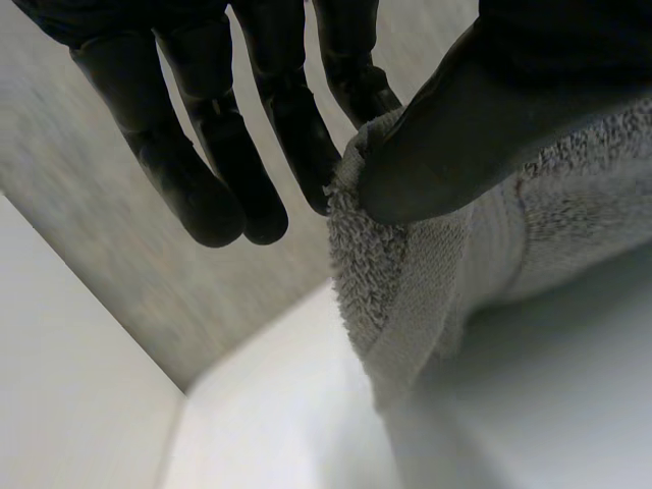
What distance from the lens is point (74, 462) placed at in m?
0.387

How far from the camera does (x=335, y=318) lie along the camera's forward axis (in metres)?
0.523

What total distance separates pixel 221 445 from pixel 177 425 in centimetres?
15.8

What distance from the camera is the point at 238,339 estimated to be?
2.169 feet

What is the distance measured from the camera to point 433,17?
64.3 centimetres

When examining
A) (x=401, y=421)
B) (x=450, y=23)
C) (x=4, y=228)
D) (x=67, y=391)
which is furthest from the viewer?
(x=450, y=23)

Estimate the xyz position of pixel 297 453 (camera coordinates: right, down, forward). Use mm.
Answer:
(-25, 176, 339)

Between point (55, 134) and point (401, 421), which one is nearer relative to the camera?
point (401, 421)

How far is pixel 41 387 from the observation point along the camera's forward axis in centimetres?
41.1

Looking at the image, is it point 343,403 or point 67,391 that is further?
point 67,391

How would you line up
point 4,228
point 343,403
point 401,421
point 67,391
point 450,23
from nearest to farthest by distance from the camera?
point 401,421
point 343,403
point 67,391
point 4,228
point 450,23

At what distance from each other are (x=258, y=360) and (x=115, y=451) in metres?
0.200

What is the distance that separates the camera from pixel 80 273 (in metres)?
0.600

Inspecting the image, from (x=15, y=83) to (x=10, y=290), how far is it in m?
0.300

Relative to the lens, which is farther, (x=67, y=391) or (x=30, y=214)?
(x=30, y=214)

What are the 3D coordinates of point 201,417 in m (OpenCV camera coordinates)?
(-0.167, 0.224, 0.527)

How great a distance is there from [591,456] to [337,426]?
19.3 cm

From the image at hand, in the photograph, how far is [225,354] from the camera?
0.660 meters

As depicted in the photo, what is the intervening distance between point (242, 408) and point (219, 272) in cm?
23.6

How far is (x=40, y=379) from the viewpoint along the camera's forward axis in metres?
0.416

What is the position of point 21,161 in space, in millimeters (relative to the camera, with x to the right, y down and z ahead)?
(-437, -124, 567)

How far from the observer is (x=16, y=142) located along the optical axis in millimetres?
563

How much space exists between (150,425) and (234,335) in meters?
0.185
